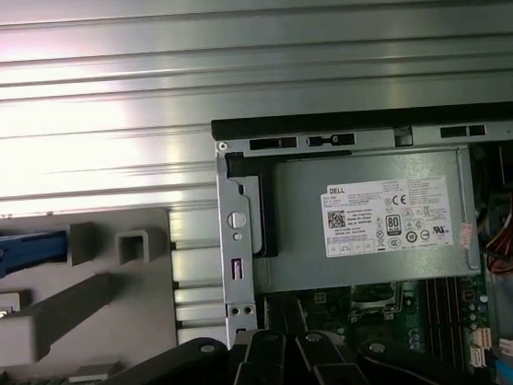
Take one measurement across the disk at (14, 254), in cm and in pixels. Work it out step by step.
True size ≈ 2.6 cm
Edge pixels: (11, 235), (18, 270)
Apparent size = √((18 - 11)² + (270 - 235)²) = 36 px
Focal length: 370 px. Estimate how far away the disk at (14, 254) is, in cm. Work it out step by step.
Distance from the camera = focal length × true size / apparent size = 370 × 2.6 / 36 = 26.7 cm
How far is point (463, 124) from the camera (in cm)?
21.2
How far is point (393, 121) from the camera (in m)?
0.21
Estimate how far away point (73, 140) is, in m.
0.37
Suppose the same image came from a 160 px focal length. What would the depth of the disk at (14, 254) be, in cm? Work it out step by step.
Distance from the camera = focal length × true size / apparent size = 160 × 2.6 / 36 = 11.6 cm
